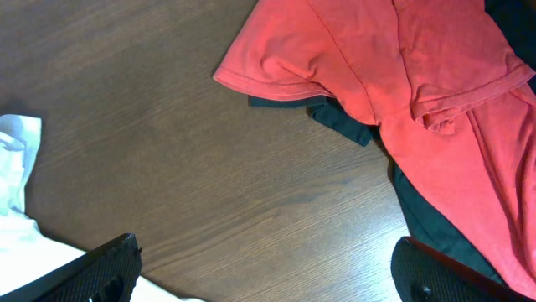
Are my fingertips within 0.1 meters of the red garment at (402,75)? no
